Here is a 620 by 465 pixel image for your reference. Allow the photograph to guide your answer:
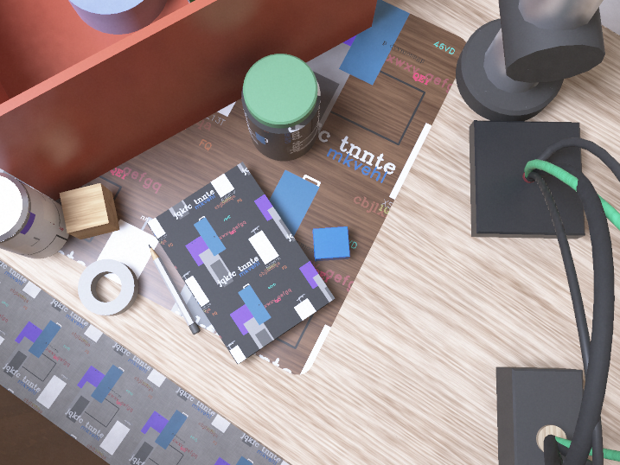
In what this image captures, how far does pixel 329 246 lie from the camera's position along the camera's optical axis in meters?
0.72

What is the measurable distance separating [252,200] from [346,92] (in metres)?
0.17

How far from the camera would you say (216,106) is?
2.455 feet

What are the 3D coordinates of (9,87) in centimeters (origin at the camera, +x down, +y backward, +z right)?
(-16.1, -76.2, -33.4)

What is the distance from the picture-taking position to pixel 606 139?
76.1cm

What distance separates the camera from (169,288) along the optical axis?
722 mm

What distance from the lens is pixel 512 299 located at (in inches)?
28.81

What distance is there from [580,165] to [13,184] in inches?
22.22

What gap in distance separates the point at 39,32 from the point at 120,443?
100.6cm

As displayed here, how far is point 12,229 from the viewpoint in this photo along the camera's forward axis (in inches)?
24.27

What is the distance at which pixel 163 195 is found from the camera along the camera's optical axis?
0.75 metres

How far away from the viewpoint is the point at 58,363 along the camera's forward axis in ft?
5.01

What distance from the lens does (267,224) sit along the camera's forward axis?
0.72 metres

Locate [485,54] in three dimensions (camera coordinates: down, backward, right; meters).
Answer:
(-0.190, -0.736, 0.187)

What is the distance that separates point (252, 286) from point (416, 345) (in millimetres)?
182

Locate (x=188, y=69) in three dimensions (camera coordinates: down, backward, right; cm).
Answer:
(-15.0, -63.2, -11.1)

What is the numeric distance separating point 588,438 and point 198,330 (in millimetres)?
403
